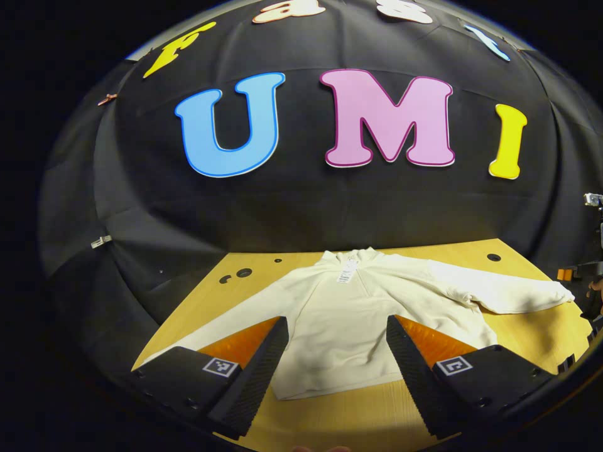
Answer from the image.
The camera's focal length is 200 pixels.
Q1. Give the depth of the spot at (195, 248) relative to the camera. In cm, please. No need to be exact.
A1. 73

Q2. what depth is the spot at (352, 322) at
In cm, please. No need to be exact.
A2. 35

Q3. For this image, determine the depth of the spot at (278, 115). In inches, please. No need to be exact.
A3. 17

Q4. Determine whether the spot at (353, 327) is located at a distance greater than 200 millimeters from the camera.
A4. Yep

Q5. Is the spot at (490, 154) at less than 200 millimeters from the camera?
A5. Nope

